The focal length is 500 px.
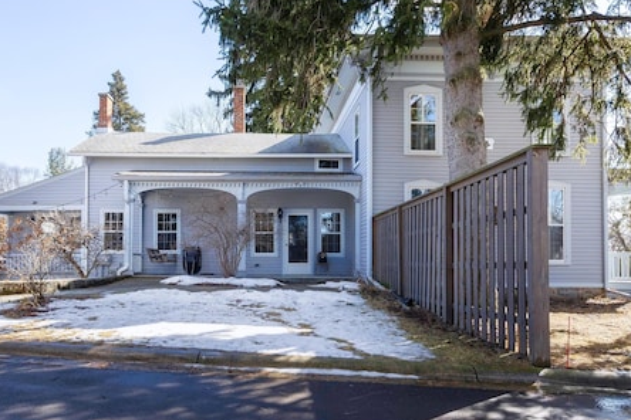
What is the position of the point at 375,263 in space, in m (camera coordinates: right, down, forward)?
(1.42, 1.26, 11.97)

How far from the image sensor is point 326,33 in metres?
7.14

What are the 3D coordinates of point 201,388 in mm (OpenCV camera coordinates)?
(-967, 1498, 4181)

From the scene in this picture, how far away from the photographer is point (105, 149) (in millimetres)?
15448

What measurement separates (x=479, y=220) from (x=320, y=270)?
963 centimetres

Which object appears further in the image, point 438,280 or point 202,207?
point 202,207

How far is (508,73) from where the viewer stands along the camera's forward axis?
979 centimetres

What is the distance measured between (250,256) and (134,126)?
27.3 meters

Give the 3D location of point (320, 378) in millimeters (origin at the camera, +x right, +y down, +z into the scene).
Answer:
(39, 1531, 4577)

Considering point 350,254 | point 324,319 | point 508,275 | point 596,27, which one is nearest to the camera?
point 508,275

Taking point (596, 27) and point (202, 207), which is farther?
point (202, 207)

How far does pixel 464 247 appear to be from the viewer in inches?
243

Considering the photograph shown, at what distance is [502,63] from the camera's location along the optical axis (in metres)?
9.43

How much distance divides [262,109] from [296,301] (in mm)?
3527

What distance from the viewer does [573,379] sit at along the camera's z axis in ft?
15.1

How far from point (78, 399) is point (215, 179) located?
1044 centimetres

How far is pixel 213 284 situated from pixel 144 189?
4079 millimetres

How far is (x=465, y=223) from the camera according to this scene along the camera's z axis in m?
6.19

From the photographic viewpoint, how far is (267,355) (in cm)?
494

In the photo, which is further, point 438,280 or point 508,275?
point 438,280

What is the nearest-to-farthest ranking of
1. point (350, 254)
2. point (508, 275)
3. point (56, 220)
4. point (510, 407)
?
point (510, 407) → point (508, 275) → point (56, 220) → point (350, 254)

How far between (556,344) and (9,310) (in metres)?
7.49

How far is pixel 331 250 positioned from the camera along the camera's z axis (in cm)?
1530
